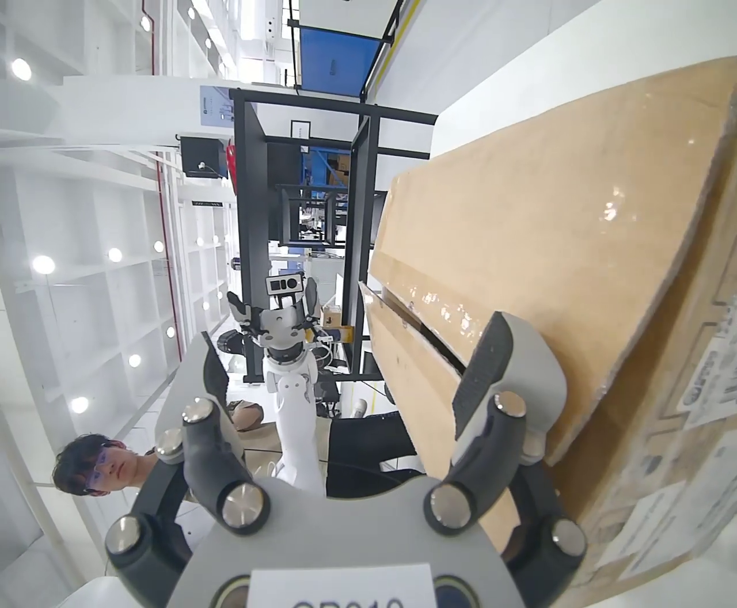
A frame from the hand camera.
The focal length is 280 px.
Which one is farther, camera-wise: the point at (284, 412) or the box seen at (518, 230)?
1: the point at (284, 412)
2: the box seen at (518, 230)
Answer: 1: the point at (284, 412)
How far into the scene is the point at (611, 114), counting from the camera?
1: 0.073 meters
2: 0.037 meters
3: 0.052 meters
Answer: 1: 0.073 meters
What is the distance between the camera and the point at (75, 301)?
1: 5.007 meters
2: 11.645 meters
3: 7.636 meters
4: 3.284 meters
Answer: 4: 3.284 meters
